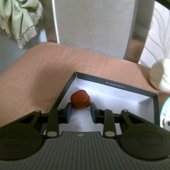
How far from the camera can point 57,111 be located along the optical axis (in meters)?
0.096

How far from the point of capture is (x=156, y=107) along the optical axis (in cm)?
13.8

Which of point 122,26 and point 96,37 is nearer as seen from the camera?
point 122,26

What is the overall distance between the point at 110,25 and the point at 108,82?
207 millimetres

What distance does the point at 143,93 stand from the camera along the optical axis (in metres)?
0.159

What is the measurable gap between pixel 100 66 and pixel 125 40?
13.5 centimetres

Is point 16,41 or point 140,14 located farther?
point 16,41

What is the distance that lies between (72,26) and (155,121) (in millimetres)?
363

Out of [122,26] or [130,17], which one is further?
[122,26]

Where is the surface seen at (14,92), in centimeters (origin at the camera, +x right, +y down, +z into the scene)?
(-17.0, 1.9, 19.4)

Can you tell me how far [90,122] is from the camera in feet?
0.517

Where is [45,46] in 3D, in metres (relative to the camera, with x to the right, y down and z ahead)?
(-0.147, -0.143, 0.328)

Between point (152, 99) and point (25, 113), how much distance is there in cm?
25.0

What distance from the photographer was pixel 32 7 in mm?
223

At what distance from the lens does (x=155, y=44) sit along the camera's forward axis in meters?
0.284

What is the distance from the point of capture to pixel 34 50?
315 mm

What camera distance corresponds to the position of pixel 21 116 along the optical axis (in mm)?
157
